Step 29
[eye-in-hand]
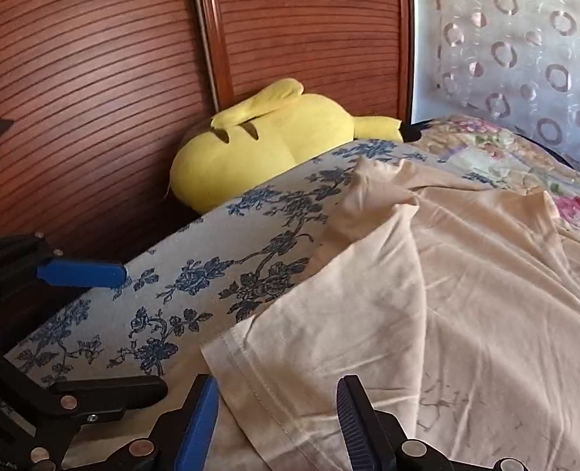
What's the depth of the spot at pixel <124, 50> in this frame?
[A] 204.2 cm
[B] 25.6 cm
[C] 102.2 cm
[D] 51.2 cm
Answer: [D] 51.2 cm
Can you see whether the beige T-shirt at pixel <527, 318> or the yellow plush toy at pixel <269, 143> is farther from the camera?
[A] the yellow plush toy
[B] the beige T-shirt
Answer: [A] the yellow plush toy
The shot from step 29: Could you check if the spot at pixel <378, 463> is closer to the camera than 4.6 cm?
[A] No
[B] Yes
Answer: [A] No
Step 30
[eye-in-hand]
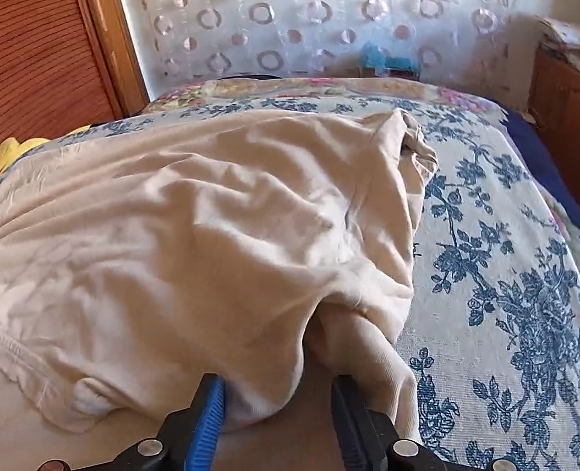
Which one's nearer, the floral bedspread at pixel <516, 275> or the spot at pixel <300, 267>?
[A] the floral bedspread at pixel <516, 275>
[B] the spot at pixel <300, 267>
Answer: [B] the spot at pixel <300, 267>
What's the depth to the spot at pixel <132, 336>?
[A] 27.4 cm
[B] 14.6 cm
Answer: [B] 14.6 cm
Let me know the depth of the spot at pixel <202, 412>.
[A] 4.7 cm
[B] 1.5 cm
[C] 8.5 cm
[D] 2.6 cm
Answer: [C] 8.5 cm
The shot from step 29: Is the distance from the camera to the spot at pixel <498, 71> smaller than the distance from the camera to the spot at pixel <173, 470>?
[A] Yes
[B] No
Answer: [B] No
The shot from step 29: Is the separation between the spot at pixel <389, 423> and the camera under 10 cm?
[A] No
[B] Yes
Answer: [B] Yes
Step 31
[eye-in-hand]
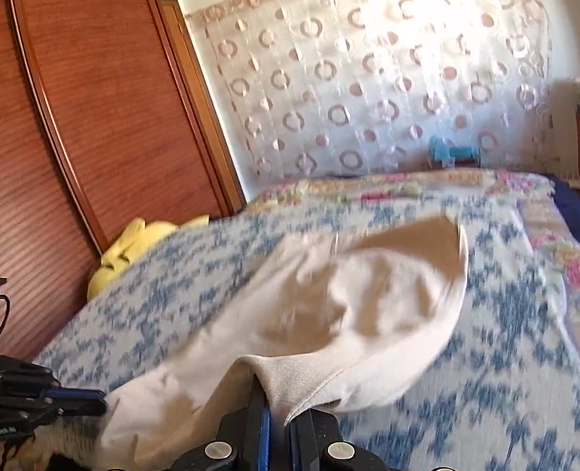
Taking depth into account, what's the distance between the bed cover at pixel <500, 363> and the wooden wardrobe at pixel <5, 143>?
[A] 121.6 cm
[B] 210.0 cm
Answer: [A] 121.6 cm
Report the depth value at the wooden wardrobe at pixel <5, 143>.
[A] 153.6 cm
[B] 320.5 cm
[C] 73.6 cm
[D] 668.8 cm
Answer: [C] 73.6 cm
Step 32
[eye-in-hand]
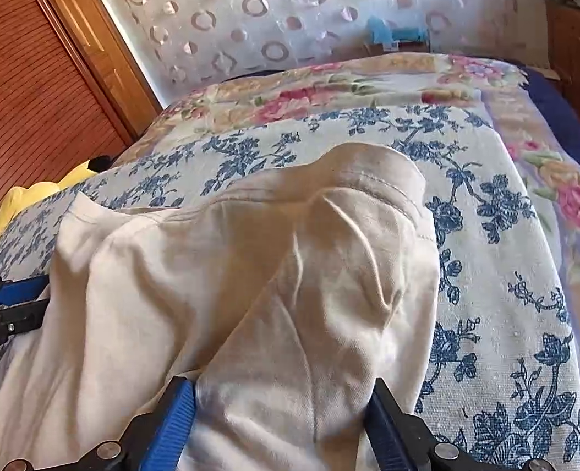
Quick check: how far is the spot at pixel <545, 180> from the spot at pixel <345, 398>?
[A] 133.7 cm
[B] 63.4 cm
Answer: [B] 63.4 cm
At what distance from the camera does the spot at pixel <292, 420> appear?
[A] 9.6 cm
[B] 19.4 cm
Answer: [A] 9.6 cm
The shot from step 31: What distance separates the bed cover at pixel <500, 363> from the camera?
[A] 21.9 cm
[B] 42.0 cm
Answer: [A] 21.9 cm
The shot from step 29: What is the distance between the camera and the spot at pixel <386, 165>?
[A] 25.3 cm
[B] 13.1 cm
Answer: [A] 25.3 cm
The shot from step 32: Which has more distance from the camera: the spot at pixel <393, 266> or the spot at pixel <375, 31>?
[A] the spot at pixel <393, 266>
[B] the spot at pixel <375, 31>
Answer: [B] the spot at pixel <375, 31>
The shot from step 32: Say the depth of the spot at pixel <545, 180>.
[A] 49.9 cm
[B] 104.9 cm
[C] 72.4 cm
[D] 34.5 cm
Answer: [A] 49.9 cm
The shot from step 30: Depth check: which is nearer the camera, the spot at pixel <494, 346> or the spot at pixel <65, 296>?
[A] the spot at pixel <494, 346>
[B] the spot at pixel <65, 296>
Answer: [A] the spot at pixel <494, 346>
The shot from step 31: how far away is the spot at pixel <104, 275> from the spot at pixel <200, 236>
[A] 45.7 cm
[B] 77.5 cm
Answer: [A] 45.7 cm
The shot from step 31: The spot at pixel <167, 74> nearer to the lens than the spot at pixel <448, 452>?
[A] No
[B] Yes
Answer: [A] No
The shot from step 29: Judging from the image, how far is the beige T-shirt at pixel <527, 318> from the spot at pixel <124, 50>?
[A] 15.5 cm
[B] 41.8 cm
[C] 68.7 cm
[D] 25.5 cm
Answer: [C] 68.7 cm
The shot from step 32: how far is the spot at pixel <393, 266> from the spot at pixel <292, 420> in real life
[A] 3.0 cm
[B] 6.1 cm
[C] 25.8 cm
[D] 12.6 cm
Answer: [B] 6.1 cm
